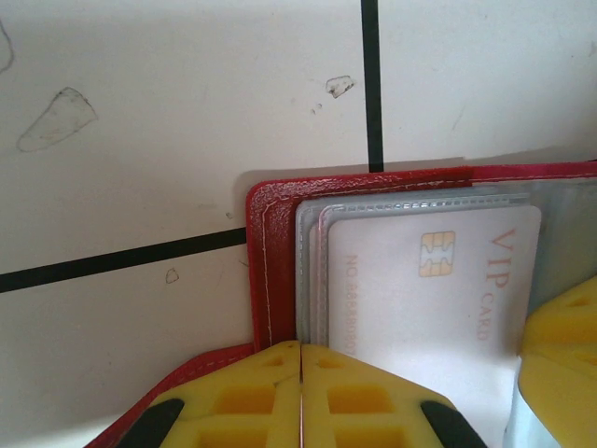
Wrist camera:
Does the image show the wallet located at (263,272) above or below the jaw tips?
The wallet located at (263,272) appears above the jaw tips in the image.
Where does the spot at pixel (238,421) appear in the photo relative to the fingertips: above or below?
The spot at pixel (238,421) appears below the fingertips in the photo.
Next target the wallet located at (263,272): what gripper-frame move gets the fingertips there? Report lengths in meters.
To get to the wallet located at (263,272): 0.009m to the left, 0.024m up and 0.004m forward.
